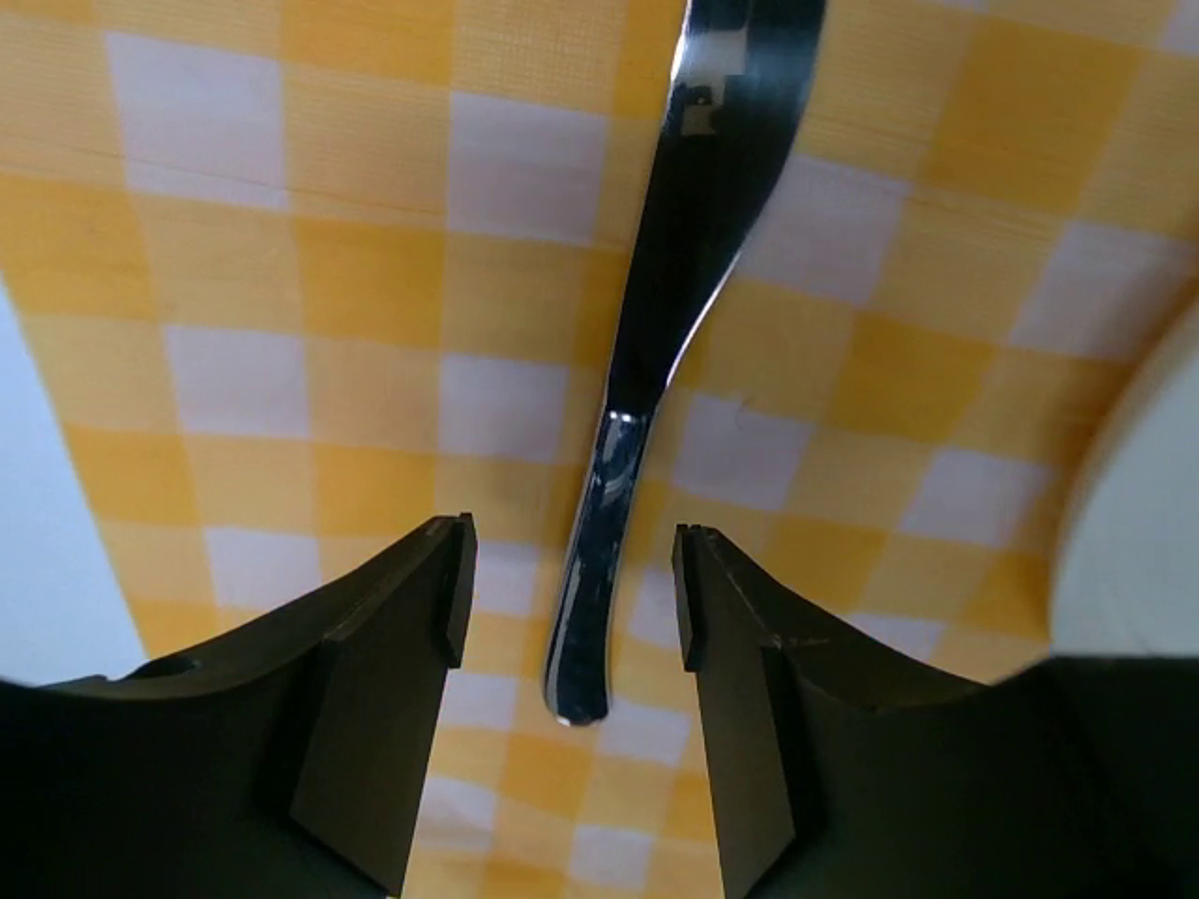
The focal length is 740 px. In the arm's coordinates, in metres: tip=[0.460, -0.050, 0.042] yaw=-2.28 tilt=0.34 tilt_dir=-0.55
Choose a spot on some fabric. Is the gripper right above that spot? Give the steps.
Fabric: pixel (319, 235)
Where the gripper would land: (576, 493)
Offset right in the image ≈ -0.044 m
Offset up in the image ≈ 0.059 m
Image right, in the arm's axes = (cos(yaw), sin(yaw)) = (cos(-2.28), sin(-2.28)) = (-0.651, -0.759)
Image up, in the arm's axes = (-sin(yaw), cos(yaw)) = (0.759, -0.651)
Move = offset right * image right + offset up * image up = -0.044 * (-0.651, -0.759) + 0.059 * (0.759, -0.651) = (0.073, -0.005) m
Goal = tip + move = (0.460, -0.050) + (0.073, -0.005) = (0.533, -0.055) m
Distance to move = sqrt(0.073^2 + (-0.005)^2) = 0.073 m
Lined up (within 0.02 m)? 0.073 >= 0.02, so no
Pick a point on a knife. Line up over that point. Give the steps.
Knife: pixel (742, 66)
Where the gripper would land: (576, 493)
Offset right in the image ≈ 0.027 m
Offset up in the image ≈ 0.085 m
Image right, in the arm's axes = (cos(yaw), sin(yaw)) = (cos(-2.28), sin(-2.28)) = (-0.651, -0.759)
Image up, in the arm's axes = (-sin(yaw), cos(yaw)) = (0.759, -0.651)
Move = offset right * image right + offset up * image up = 0.027 * (-0.651, -0.759) + 0.085 * (0.759, -0.651) = (0.047, -0.076) m
Goal = tip + move = (0.460, -0.050) + (0.047, -0.076) = (0.507, -0.126) m
Distance to move = sqrt(0.047^2 + (-0.076)^2) = 0.089 m
Lined up already (within 0.02 m)? 0.089 >= 0.02, so no
